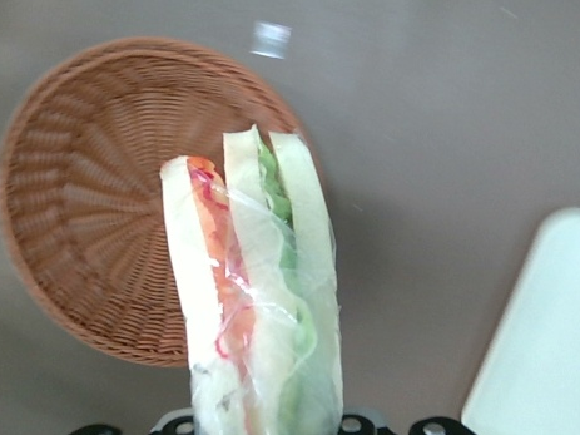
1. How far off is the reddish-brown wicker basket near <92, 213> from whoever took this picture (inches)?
19.0 in
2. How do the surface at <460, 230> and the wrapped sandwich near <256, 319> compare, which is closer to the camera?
the wrapped sandwich near <256, 319>
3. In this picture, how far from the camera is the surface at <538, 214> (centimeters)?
45.6 cm
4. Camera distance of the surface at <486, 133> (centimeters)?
44.5 cm
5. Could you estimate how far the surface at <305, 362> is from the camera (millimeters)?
121 mm
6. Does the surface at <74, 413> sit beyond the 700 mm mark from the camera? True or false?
false
